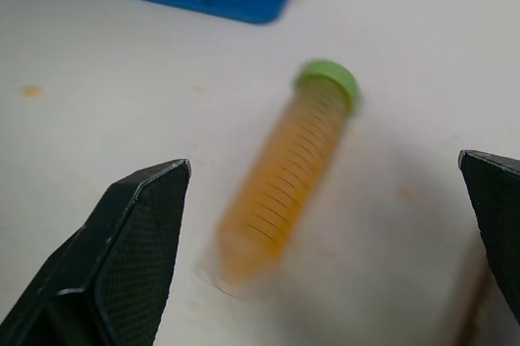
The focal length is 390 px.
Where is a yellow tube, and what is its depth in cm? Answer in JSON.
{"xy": [285, 173], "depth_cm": 16.6}
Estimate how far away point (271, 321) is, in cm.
14.5
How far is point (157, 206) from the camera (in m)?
0.078
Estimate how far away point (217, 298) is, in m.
0.149
